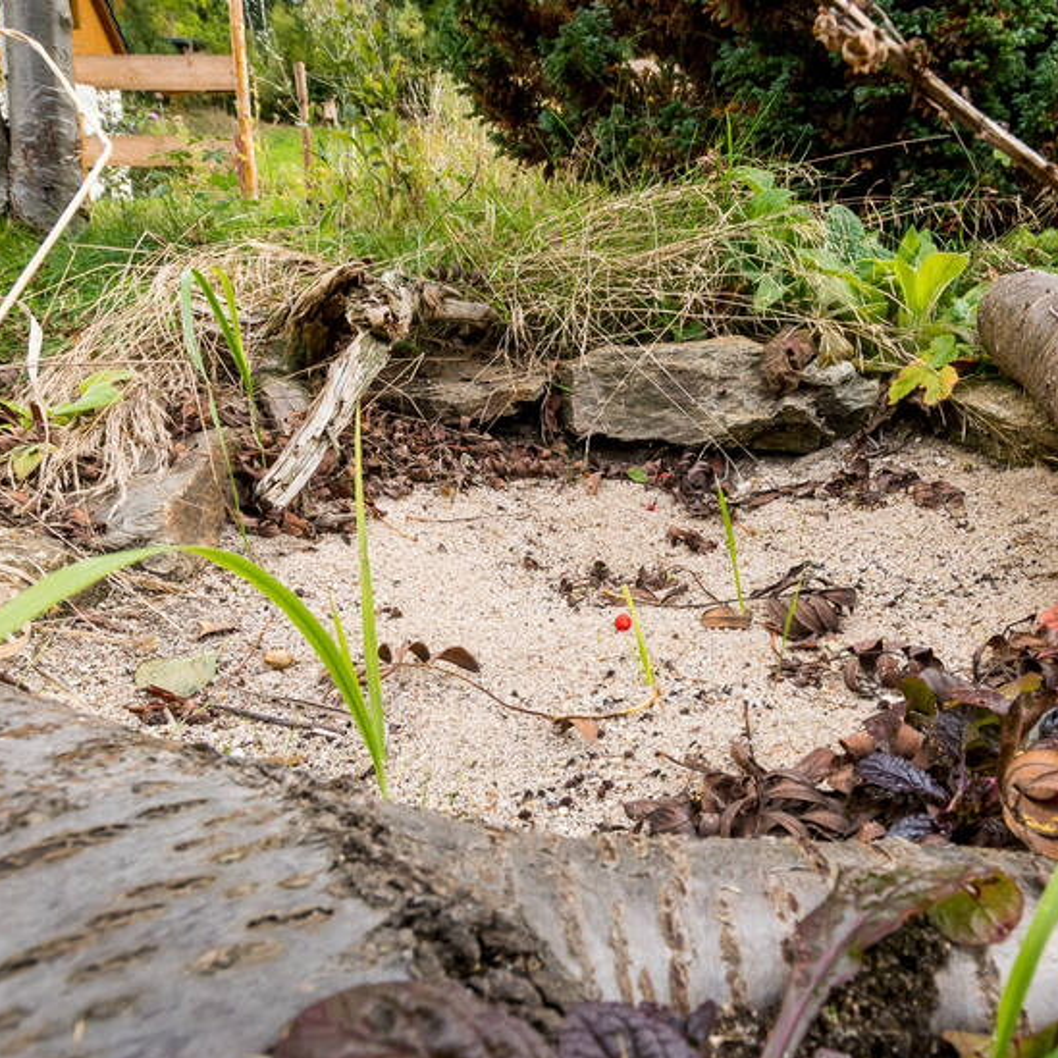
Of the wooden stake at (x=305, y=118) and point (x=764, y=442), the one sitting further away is the wooden stake at (x=305, y=118).
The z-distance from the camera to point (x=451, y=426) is 2.9 m.
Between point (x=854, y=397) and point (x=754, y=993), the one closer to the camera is point (x=754, y=993).
